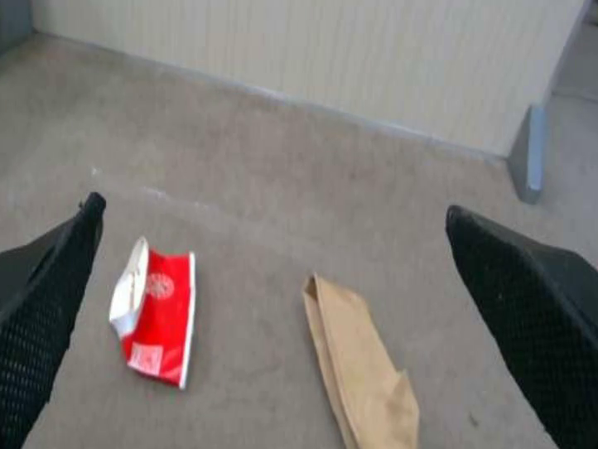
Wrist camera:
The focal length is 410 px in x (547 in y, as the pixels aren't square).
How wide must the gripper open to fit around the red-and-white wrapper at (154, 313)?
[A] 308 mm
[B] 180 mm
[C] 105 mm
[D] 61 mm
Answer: C
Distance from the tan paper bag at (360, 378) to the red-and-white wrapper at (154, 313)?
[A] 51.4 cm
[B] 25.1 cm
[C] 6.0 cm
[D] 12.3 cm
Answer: B
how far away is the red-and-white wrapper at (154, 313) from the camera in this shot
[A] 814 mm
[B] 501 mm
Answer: B
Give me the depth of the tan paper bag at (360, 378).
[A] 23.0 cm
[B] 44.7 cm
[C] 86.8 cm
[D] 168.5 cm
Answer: B
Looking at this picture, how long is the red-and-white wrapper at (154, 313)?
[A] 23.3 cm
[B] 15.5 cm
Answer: B
